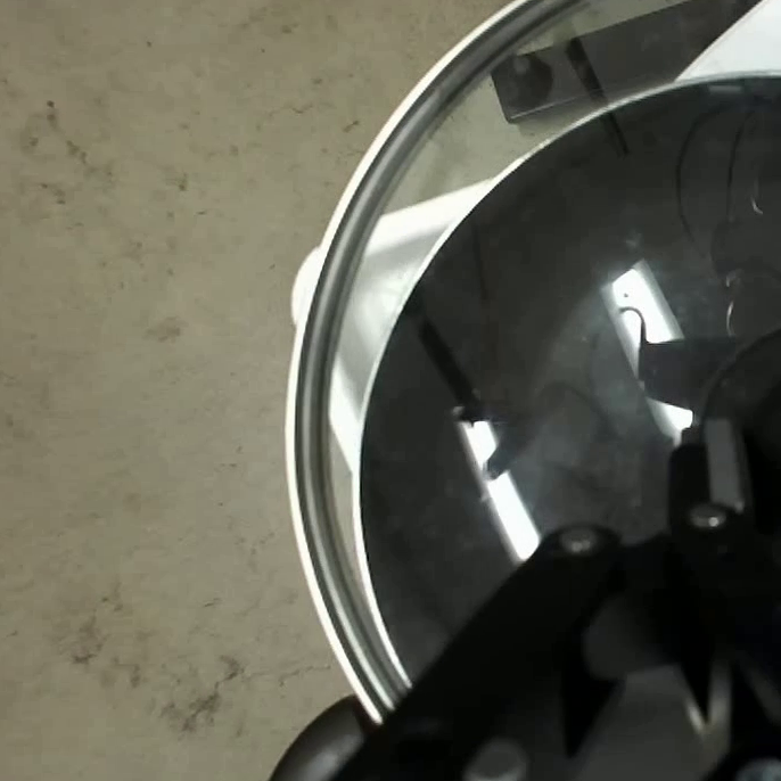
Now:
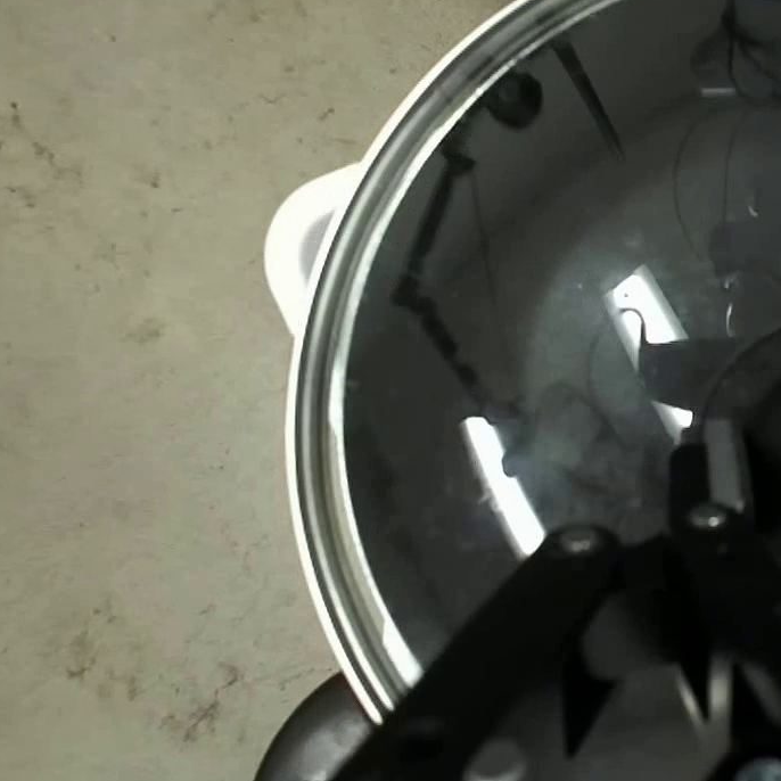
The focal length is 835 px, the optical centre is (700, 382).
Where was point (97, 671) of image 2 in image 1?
[102, 658]
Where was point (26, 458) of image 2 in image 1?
[44, 447]
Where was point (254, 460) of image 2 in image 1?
[264, 459]
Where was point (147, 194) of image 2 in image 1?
[174, 195]
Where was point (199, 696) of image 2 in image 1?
[200, 687]
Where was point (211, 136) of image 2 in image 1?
[238, 142]
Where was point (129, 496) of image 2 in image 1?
[141, 489]
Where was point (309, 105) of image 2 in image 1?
[335, 116]
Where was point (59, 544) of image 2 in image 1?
[72, 532]
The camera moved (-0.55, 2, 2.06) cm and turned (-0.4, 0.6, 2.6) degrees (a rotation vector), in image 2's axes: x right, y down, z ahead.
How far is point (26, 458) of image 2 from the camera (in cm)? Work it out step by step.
In image 1: (44, 447)
Lens distortion: small
Corrected for the turn = (44, 447) rotated by (0.4, -0.6, -2.6) degrees = (34, 472)
Parallax in y = 472 − 458 = 14 px
Pixels from centre = 472 − 382 = 90 px
Depth = (focal length × move down − pixels from centre × move ahead) ÷ parallax = (835 × 2 − 90 × 2.06) ÷ 14 = (1670 − 185.4) ÷ 14 = 1484.6 ÷ 14 = 106.0 cm
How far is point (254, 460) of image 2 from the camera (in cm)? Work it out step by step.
In image 1: (264, 459)
Lens distortion: small
Corrected for the turn = (264, 459) rotated by (0.4, -0.6, -2.6) degrees = (257, 474)
Parallax in y = 474 − 460 = 14 px
Pixels from centre = 474 − 382 = 92 px
Depth = (focal length × move down − pixels from centre × move ahead) ÷ parallax = (835 × 2 − 92 × 2.06) ÷ 14 = (1670 − 189.52) ÷ 14 = 1480.48 ÷ 14 = 105.7 cm
